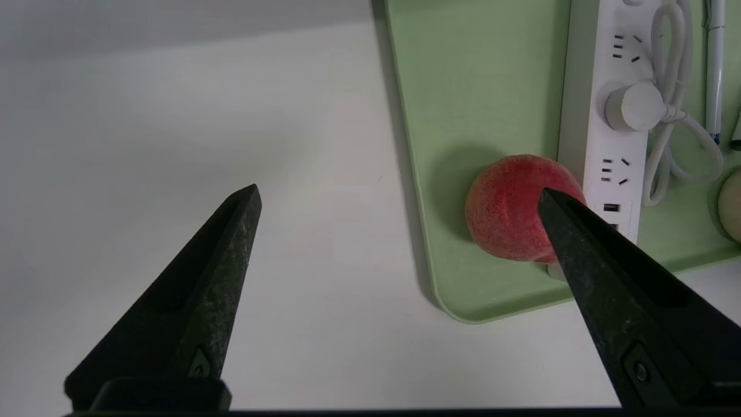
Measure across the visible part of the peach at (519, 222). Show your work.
True size ≈ 6.5 cm
Edges: (511, 260), (536, 156)
Size in the image = √((536 − 511)² + (260 − 156)²) = 107 px
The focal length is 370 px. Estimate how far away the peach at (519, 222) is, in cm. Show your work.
Distance from the camera = focal length × true size ÷ size in the image = 370 × 6.5 ÷ 107 = 22.5 cm
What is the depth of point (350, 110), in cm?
25.8
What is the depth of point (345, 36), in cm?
25.5
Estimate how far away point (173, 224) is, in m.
0.244
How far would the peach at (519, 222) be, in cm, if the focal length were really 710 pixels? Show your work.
Distance from the camera = focal length × true size ÷ size in the image = 710 × 6.5 ÷ 107 = 43.1 cm
